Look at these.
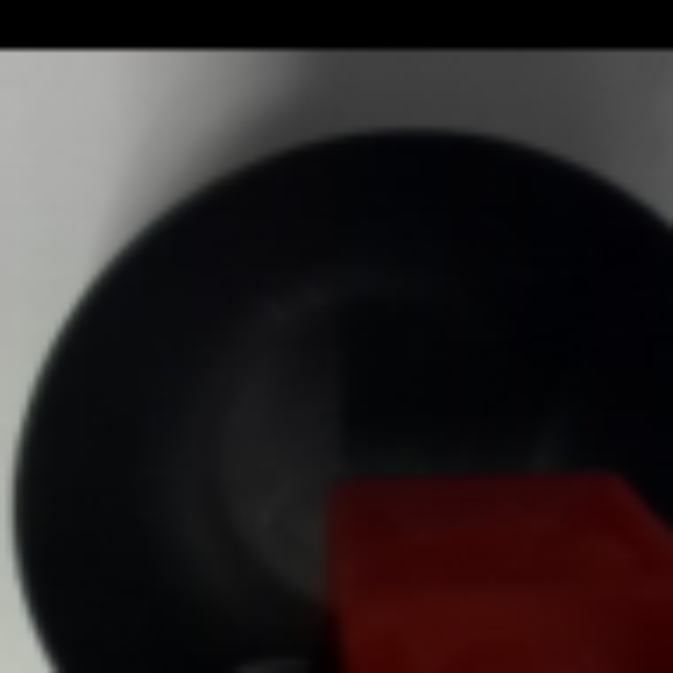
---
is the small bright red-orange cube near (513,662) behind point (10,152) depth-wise no
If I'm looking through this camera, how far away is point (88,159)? 23.8 cm
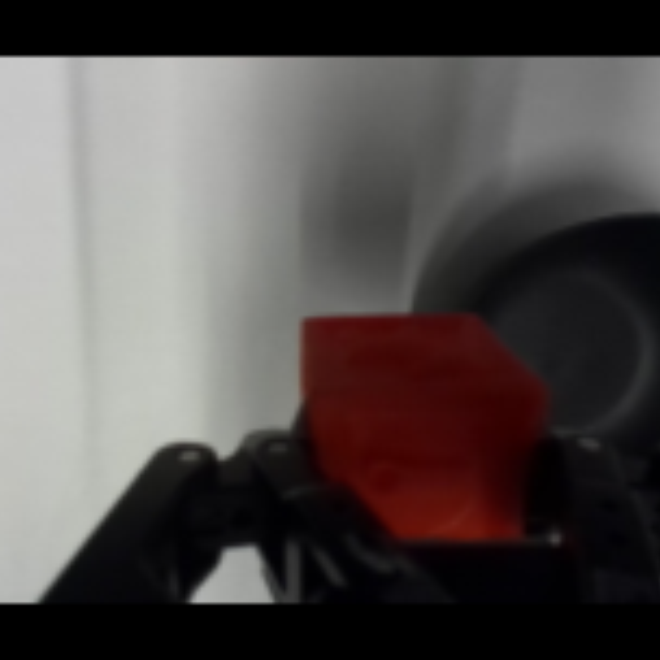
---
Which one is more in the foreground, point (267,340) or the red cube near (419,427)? the red cube near (419,427)
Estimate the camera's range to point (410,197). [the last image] 28.8 cm
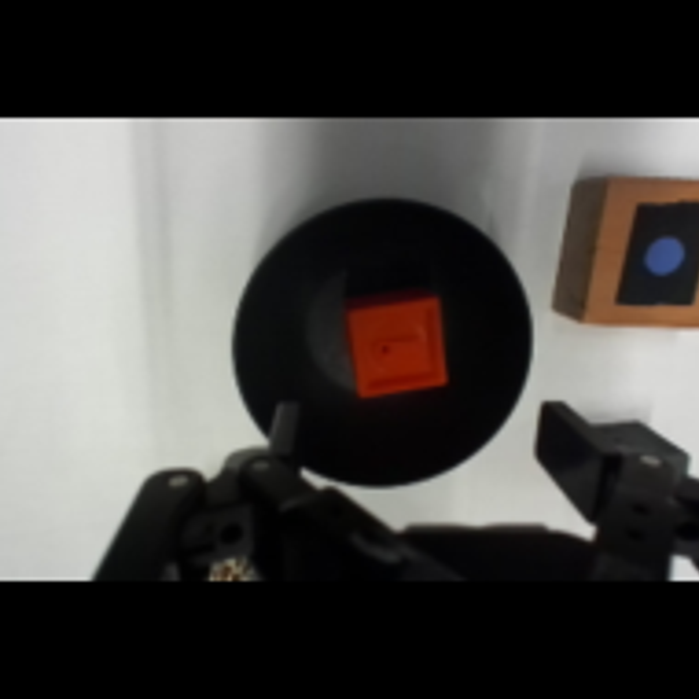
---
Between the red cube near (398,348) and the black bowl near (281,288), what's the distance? 8.2 cm
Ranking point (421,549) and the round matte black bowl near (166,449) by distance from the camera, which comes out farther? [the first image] the round matte black bowl near (166,449)
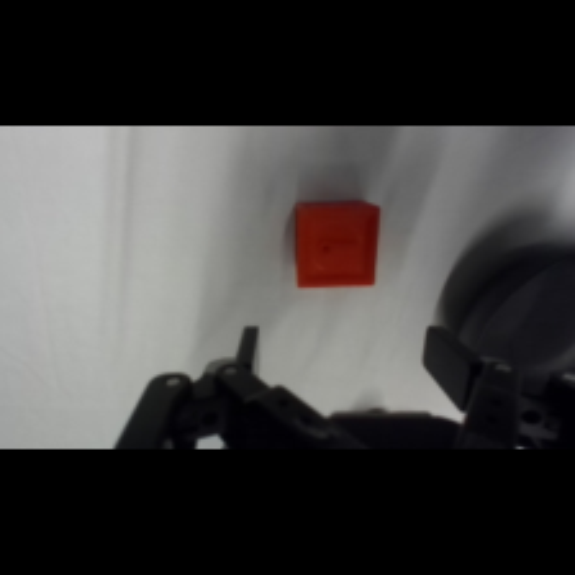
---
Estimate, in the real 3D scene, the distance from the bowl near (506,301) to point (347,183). 17.2 cm
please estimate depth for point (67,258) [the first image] 24.1 cm
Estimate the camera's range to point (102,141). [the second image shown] 27.9 cm
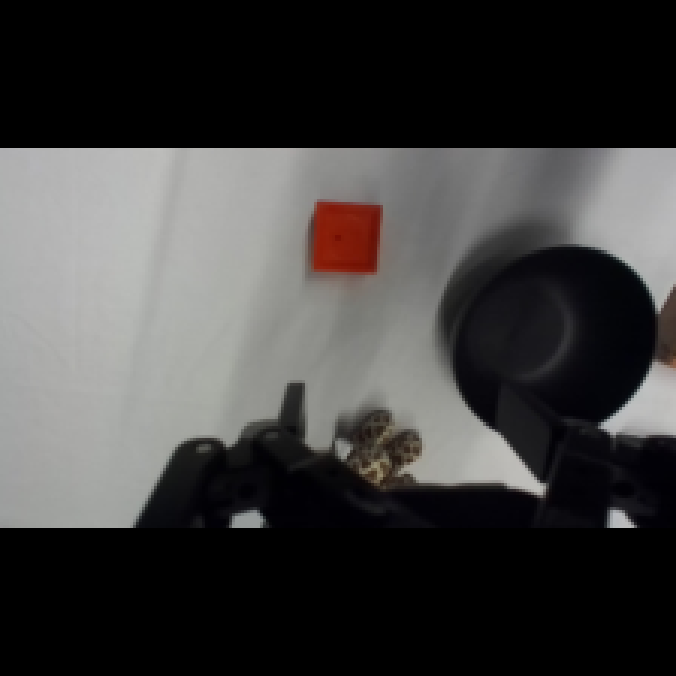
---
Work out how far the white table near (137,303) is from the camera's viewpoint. 36.7 cm
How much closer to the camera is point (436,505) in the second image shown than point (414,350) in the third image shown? 15.2 cm
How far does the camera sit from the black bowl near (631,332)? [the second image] 30.3 cm
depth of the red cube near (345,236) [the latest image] 30.5 cm
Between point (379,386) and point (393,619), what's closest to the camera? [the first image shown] point (393,619)
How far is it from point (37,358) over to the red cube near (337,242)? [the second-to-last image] 31.4 cm
